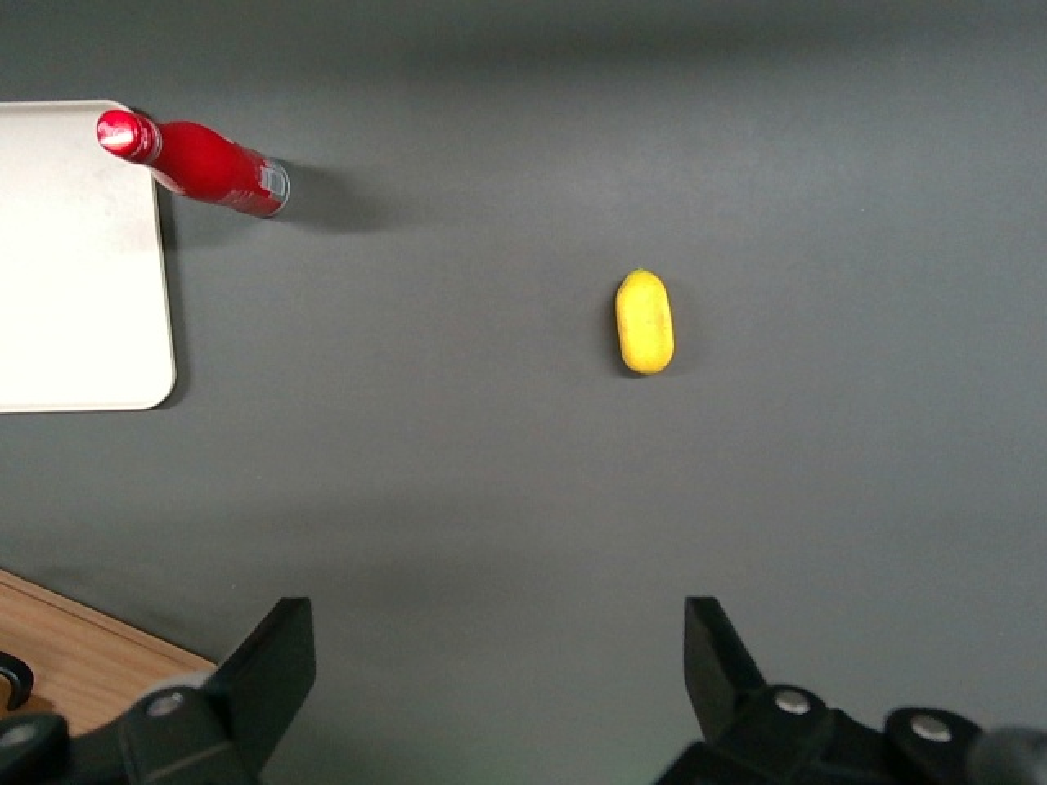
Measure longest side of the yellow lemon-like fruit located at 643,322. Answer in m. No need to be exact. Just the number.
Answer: 0.09
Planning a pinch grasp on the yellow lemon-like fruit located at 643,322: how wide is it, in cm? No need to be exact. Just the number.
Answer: 5
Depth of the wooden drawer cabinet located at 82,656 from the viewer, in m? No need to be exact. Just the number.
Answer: 0.58
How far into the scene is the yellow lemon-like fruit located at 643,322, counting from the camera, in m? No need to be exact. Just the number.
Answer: 0.52
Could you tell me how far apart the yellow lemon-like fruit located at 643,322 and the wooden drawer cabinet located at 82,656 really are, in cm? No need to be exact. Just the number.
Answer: 59
